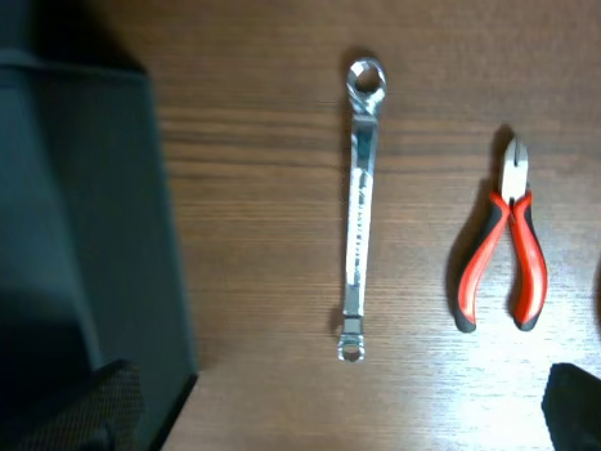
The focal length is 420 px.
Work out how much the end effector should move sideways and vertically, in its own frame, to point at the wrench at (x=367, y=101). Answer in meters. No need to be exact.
right by 0.01 / up by 0.04

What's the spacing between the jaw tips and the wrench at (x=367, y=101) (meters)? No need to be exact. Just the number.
0.15

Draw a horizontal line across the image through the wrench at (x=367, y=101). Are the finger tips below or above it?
below

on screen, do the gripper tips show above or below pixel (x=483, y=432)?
above

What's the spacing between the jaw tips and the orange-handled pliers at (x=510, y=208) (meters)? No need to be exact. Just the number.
0.16

